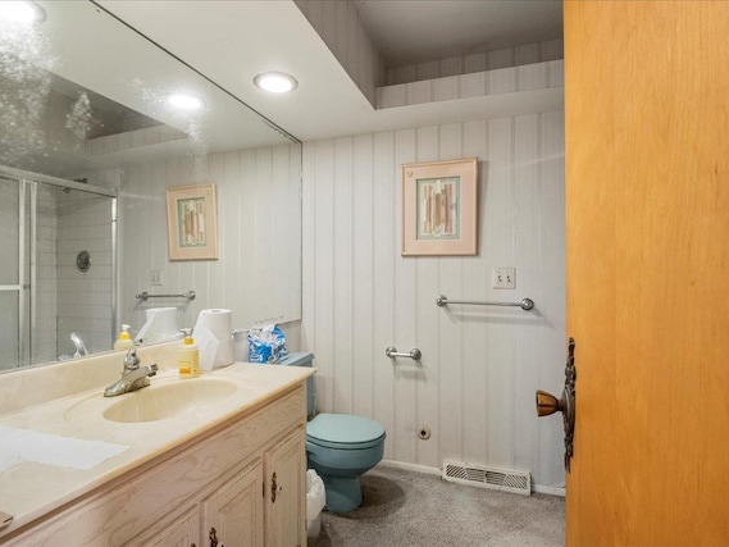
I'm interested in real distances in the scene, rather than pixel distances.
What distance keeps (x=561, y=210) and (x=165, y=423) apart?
2.07 metres

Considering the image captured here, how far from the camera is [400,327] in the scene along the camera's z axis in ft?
7.63

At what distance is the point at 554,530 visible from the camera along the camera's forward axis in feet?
5.87

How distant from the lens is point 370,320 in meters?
2.38

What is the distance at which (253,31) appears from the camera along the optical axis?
1318mm

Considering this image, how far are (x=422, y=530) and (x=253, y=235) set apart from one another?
5.71 feet

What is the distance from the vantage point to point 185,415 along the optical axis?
95 cm

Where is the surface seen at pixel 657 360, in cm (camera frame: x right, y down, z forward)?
(29, 9, 37)

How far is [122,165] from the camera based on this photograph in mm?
1308

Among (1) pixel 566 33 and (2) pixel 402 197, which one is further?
(2) pixel 402 197

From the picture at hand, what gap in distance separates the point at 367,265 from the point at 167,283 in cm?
122

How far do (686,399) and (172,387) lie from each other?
1.35 metres

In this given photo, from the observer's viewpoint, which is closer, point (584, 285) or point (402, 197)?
point (584, 285)

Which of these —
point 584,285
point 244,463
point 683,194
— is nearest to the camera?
point 683,194

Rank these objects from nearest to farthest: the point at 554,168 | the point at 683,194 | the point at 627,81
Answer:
the point at 683,194 < the point at 627,81 < the point at 554,168

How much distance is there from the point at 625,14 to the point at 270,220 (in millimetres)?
1993

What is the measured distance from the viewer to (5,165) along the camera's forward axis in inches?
37.9

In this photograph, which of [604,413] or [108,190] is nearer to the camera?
[604,413]

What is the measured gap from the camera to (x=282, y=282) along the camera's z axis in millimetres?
2320

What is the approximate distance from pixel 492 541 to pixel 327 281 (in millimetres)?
1625

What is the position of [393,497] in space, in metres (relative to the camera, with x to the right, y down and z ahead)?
(0.16, 1.22, 2.02)

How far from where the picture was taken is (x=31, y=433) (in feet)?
2.67

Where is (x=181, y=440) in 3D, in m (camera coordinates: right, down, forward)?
(-0.42, 0.38, 0.82)
